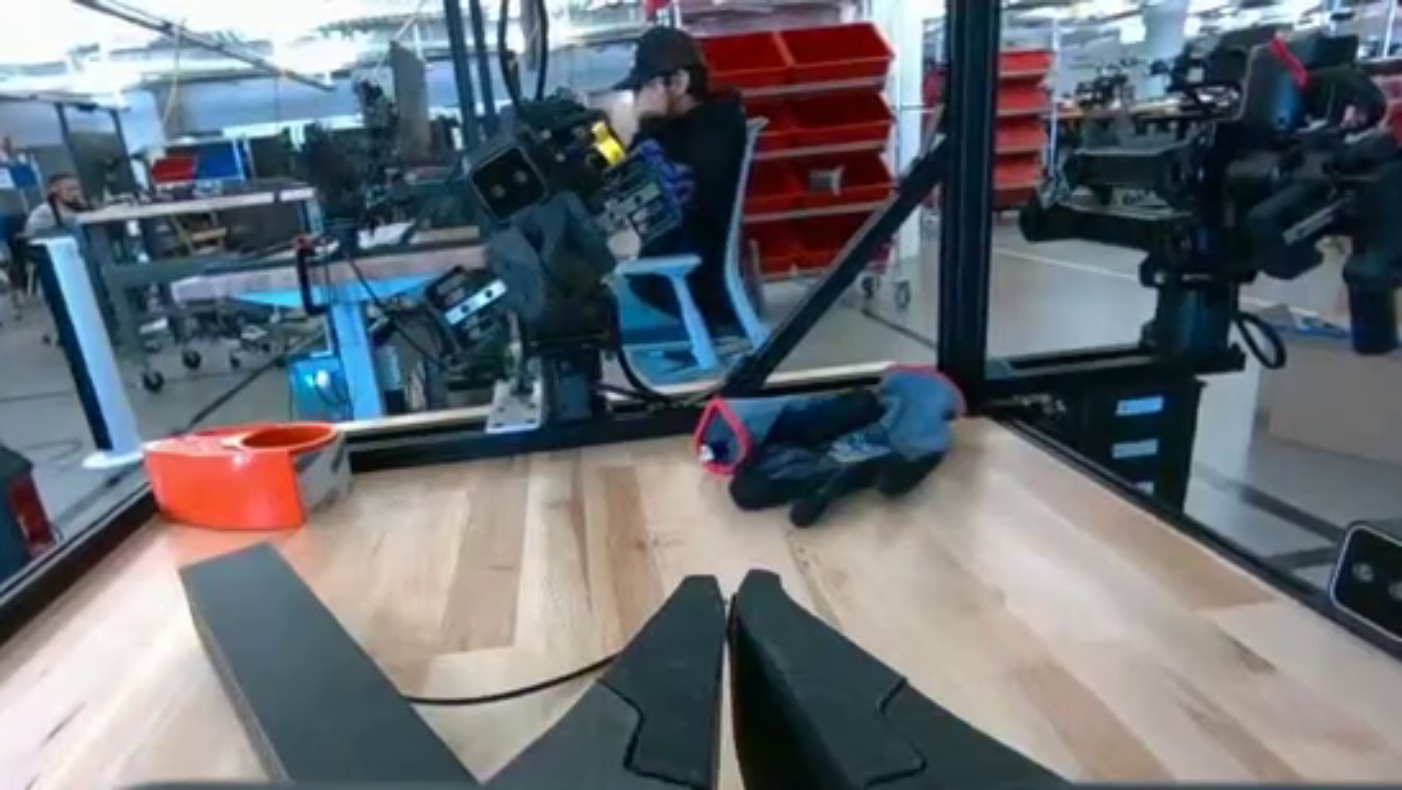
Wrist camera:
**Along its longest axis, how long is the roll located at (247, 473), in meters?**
0.164 meters.

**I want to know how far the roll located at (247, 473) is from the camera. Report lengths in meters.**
0.652 meters.

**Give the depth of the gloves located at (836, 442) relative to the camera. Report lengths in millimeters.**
658 millimeters.

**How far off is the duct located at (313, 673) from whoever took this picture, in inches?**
14.0 inches.

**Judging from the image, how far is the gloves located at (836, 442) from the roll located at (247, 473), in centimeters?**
46.6 centimeters.

